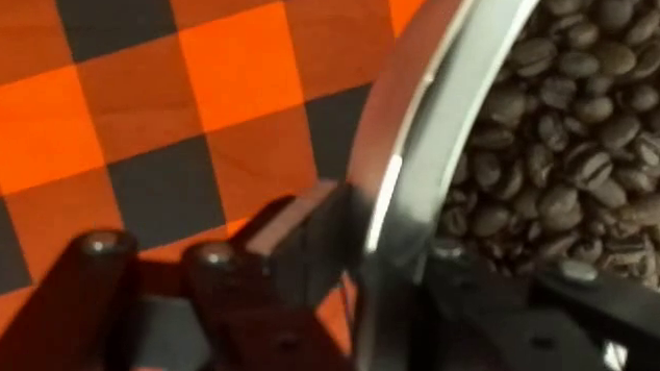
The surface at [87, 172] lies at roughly 11.3 inches from the camera.
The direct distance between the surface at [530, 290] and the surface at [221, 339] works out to 2.2 inches.
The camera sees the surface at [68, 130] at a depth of 11.0 inches.
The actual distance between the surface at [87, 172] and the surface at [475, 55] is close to 7.8 inches.
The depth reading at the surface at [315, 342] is 4.0 inches.
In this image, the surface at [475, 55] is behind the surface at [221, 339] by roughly 0.9 inches.
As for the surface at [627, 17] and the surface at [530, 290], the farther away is the surface at [627, 17].
